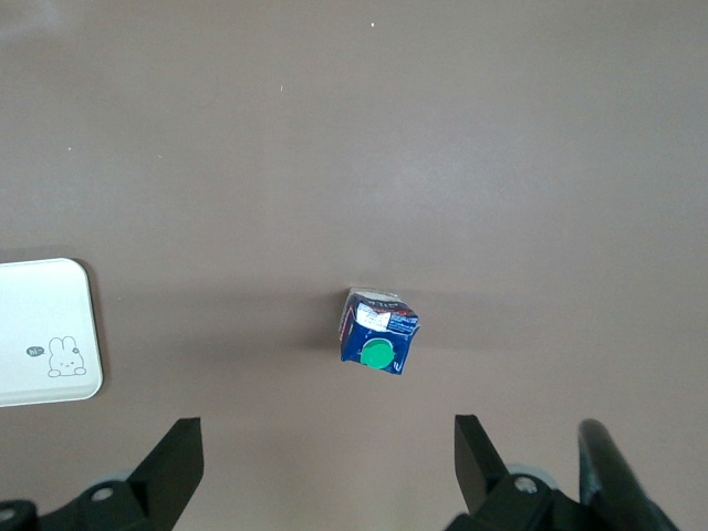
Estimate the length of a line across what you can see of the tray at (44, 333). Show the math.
Real size ≈ 22.3 cm
Edge pixels: (40, 259), (53, 402)
Size in pixels = √((53 - 40)² + (402 - 259)²) = 144 px
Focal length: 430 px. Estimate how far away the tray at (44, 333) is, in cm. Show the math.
Distance from the camera = focal length · real size / size in pixels = 430 · 22.3 / 144 = 66.6 cm
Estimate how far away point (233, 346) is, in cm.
65.6
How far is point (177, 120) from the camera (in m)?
0.625
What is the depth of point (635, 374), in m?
0.646
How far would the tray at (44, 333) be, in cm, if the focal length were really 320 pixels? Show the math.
Distance from the camera = focal length · real size / size in pixels = 320 · 22.3 / 144 = 49.6 cm
